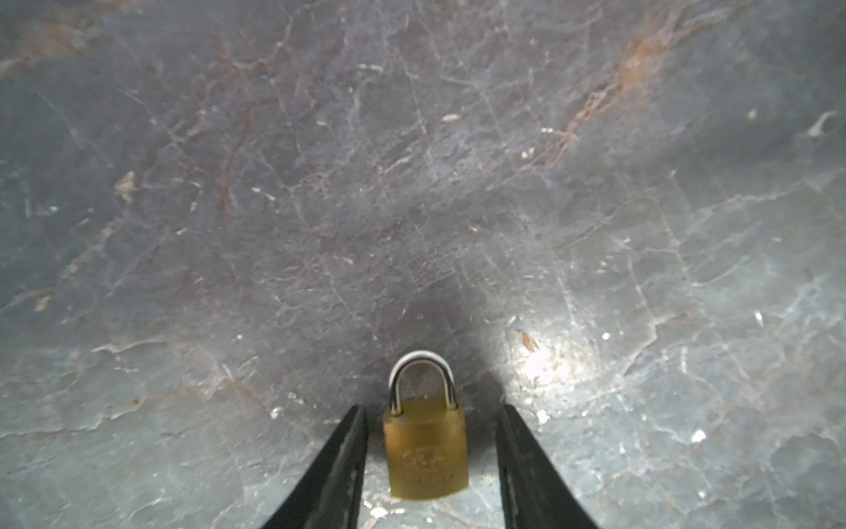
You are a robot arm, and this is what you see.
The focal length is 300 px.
Could a parallel gripper set to 0.04 m close around the small brass padlock @ (425, 453)? Write 1 for yes and 0 for no.
1
